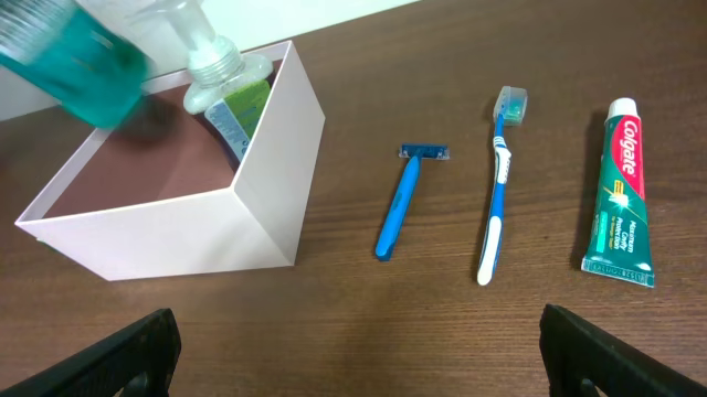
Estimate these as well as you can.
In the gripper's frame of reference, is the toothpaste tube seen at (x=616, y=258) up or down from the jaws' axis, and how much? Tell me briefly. It's 1.8 inches down in the gripper's frame.
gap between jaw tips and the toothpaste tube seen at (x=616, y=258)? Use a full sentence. The separation between the fingertips and the toothpaste tube measures 7.3 inches.
